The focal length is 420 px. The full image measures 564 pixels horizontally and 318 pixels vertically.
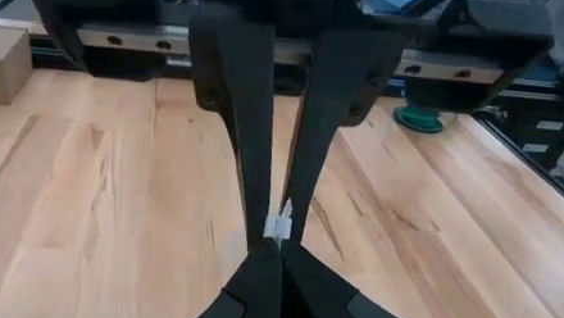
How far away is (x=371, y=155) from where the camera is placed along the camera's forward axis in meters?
0.488

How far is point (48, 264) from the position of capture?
0.270 meters

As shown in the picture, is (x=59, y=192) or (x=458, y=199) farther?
(x=458, y=199)

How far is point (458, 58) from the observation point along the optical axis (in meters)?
0.175

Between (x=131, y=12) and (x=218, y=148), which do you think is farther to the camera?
(x=218, y=148)

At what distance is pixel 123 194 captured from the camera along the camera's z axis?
348mm

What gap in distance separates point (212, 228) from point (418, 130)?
0.341m

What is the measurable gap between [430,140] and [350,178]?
16.7cm

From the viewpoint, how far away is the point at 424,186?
0.453 metres

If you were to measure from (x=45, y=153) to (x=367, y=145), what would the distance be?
0.350m

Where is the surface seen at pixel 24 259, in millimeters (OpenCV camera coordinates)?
(-180, 70, 270)

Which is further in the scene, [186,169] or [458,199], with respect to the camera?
[458,199]

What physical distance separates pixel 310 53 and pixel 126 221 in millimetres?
225

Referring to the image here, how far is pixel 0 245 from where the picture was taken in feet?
0.901

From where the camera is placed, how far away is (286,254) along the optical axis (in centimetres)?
9.4

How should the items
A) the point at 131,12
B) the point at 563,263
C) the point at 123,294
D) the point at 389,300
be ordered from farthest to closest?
1. the point at 563,263
2. the point at 389,300
3. the point at 123,294
4. the point at 131,12

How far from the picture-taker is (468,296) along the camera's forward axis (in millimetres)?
330

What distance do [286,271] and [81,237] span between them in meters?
0.265

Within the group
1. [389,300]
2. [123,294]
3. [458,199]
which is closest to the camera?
[123,294]

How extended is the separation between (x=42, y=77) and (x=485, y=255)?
1.728 feet

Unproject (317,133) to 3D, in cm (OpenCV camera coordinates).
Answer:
(1.2, -0.8, 14.6)

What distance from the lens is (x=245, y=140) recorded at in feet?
0.469

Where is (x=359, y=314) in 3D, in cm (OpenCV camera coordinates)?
(1.2, 2.5, 6.6)
